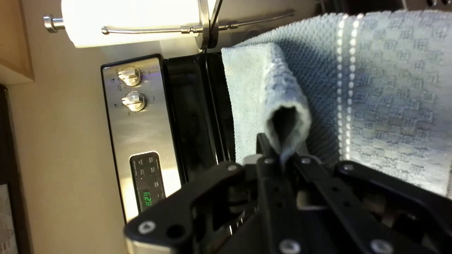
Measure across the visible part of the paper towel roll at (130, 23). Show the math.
True size ≈ 27.8 cm
Opposite edges: (64, 23), (198, 23)
Size in the image = 198 − 64 = 134 px
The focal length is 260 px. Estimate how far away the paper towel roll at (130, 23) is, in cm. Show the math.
Depth = focal length × true size ÷ size in the image = 260 × 27.8 ÷ 134 = 53.9 cm
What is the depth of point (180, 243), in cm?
8.7
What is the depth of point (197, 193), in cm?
10.2
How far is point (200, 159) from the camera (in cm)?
71.2
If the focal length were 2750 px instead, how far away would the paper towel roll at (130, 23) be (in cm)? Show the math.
Depth = focal length × true size ÷ size in the image = 2750 × 27.8 ÷ 134 = 570.5 cm
